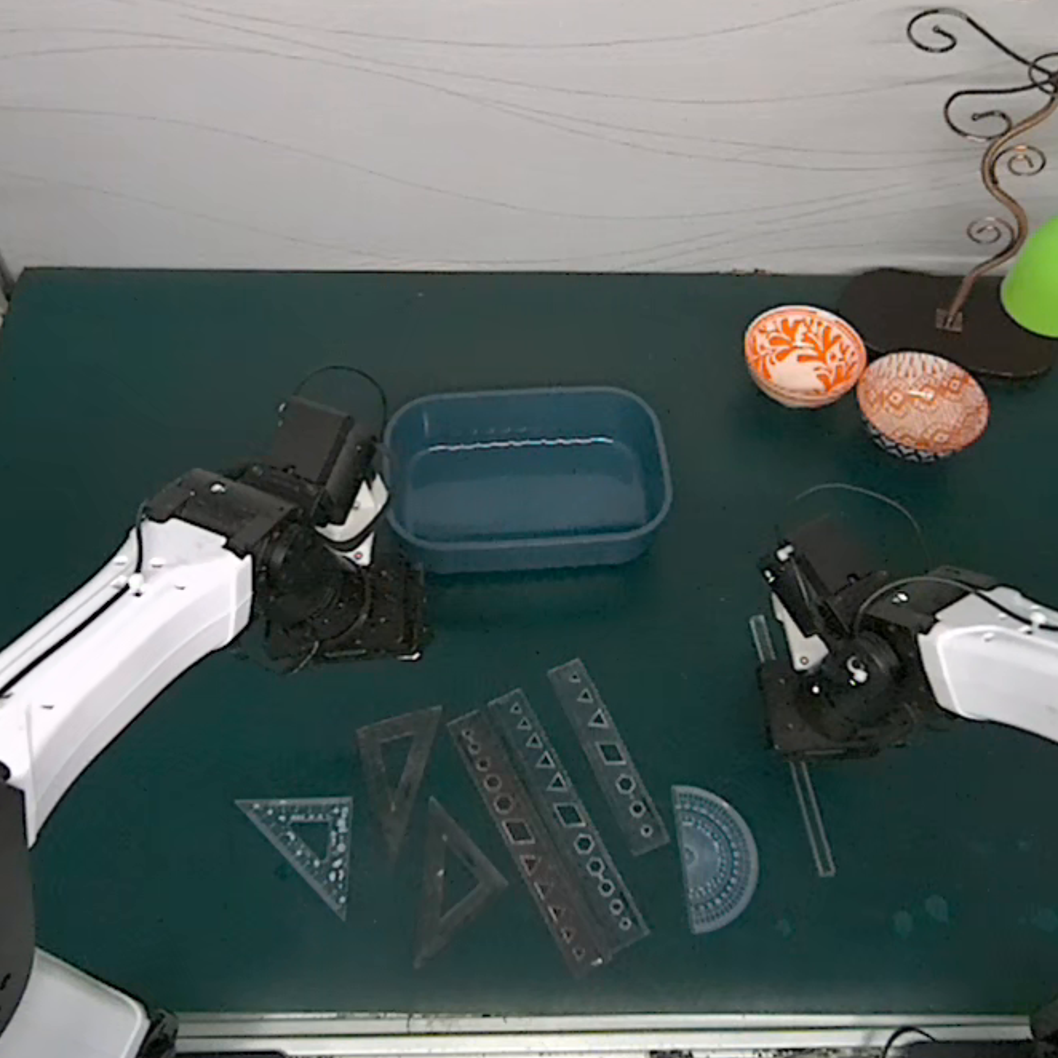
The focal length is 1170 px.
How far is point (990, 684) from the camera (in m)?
0.619
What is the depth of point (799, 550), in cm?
75.6
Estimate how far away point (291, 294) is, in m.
1.227
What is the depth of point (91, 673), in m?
0.507
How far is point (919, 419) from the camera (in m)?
1.110
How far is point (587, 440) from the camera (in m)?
1.096
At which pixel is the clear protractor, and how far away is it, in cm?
(718, 863), 85.9 cm
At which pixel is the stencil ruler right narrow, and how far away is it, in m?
(628, 801), 0.885 m
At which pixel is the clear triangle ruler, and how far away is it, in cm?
(315, 830), 87.2 cm
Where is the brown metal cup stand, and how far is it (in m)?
(966, 323), 1.171 m
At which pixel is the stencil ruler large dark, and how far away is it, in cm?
(518, 774), 89.8 cm
